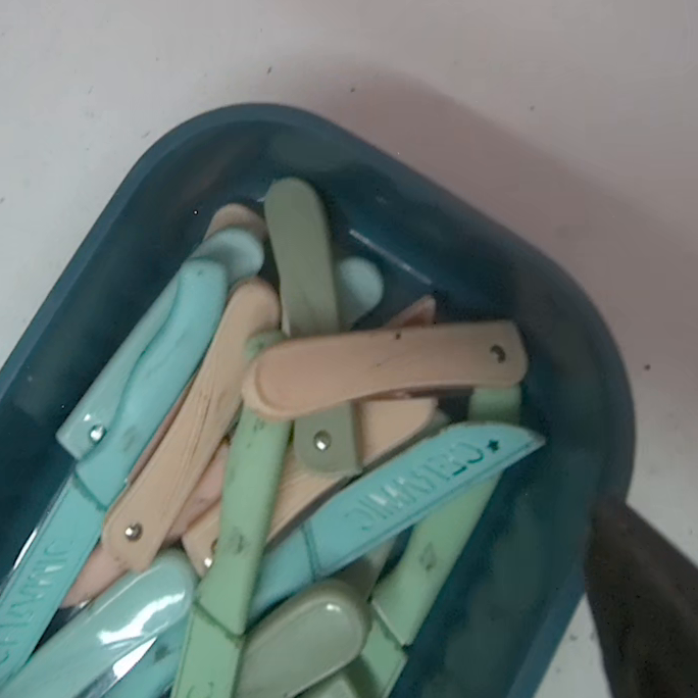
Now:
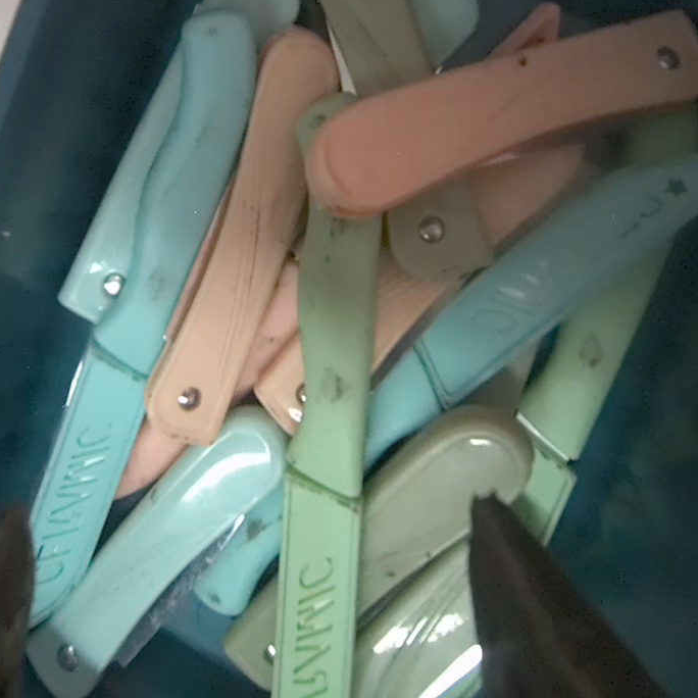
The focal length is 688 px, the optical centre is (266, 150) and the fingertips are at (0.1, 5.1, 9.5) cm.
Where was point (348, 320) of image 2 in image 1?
[256, 494]
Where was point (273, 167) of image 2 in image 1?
[225, 372]
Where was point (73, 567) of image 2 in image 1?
[16, 658]
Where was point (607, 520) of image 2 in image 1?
out of view
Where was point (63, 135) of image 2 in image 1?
[83, 317]
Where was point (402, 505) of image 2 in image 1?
[272, 649]
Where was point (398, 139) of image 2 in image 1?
[306, 372]
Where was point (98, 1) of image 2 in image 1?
[129, 237]
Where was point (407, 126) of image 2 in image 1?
[313, 365]
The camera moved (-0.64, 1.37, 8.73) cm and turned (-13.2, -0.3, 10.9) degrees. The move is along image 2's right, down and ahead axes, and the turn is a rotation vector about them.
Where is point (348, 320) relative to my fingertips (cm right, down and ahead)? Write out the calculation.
In image 1: (256, 494)
Lens distortion: small, but non-square pixels can throw off triangulation
Depth ~ 17.2 cm
Right of the camera ~ 2.1 cm
Down from the camera ~ 4.0 cm
From the fingertips = (right, down, depth) - fingertips = (2.1, 4.0, 17.2) - (0.1, 5.1, 9.5) = (2.0, -1.1, 7.7) cm
Between the fingers? no
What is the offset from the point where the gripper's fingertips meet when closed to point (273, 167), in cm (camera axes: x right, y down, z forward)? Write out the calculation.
In image 1: (225, 372)
Lens distortion: small, but non-square pixels can throw off triangulation
Depth ~ 18.4 cm
Right of the camera = (x - centre x) * depth / focal length = (273 - 266) * 18.4 / 688 = 0.2 cm
Down from the camera = (y - centre y) * depth / focal length = (167 - 150) * 18.4 / 688 = 0.5 cm
From the fingertips = (right, down, depth) - fingertips = (0.2, 0.5, 18.4) - (0.1, 5.1, 9.5) = (0.1, -4.6, 8.9) cm
Between the fingers? no
